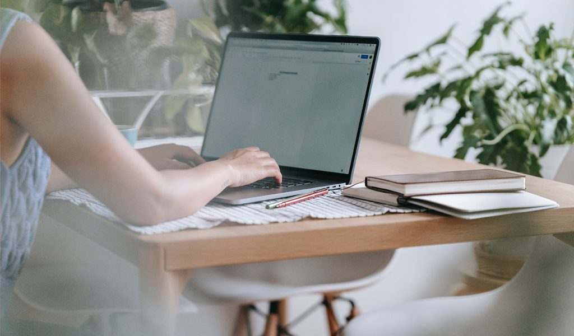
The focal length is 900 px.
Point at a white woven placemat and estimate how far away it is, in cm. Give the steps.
Location: (245, 211)
Edges: (47, 197), (417, 211)
Span in the image = √((417 − 47)² + (211 − 197)²) = 370 px
Actual span ≈ 43.4 cm
Distance = focal length × actual span / span in the image = 900 × 43.4 / 370 = 105.6 cm
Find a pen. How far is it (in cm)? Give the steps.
Location: (297, 199)
Edges: (265, 207), (328, 190)
Span in the image = √((328 − 265)² + (207 − 190)²) = 65 px
Actual span ≈ 8.0 cm
Distance = focal length × actual span / span in the image = 900 × 8.0 / 65 = 110.8 cm
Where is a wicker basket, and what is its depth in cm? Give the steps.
Location: (496, 262)
Edges: (474, 255), (518, 270)
Span in the image = √((518 − 474)² + (270 − 255)²) = 46 px
Actual span ≈ 10.3 cm
Distance = focal length × actual span / span in the image = 900 × 10.3 / 46 = 201.5 cm
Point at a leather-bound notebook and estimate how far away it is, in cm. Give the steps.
Location: (448, 182)
Edges: (365, 185), (525, 180)
Span in the image = √((525 − 365)² + (185 − 180)²) = 160 px
Actual span ≈ 19.5 cm
Distance = focal length × actual span / span in the image = 900 × 19.5 / 160 = 109.7 cm
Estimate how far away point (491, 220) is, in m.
1.075
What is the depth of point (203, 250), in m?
0.941
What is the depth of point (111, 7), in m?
0.879
